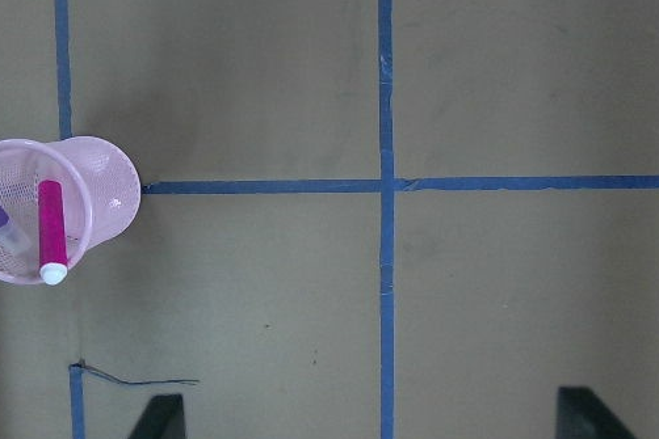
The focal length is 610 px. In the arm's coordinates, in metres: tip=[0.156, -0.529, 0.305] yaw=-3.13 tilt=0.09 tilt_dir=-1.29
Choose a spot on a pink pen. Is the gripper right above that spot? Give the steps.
Pink pen: pixel (51, 220)
Spot straight below the gripper: (348, 250)
Error right in the picture ≈ -0.189 m
Error up in the picture ≈ 0.033 m
Picture right, in the arm's axes = (cos(yaw), sin(yaw)) = (cos(-3.13), sin(-3.13)) = (-1.000, -0.012)
Picture up, in the arm's axes = (-sin(yaw), cos(yaw)) = (0.012, -1.000)
Move = error right × picture right + error up × picture up = -0.189 × (-1.000, -0.012) + 0.033 × (0.012, -1.000) = (0.189, -0.031) m
Target = tip + move = (0.156, -0.529) + (0.189, -0.031) = (0.345, -0.560) m
Length of the move = √(0.189² + (-0.031)²) = 0.192 m
Lined up (within 0.02 m)? 0.192 ≥ 0.02, so no
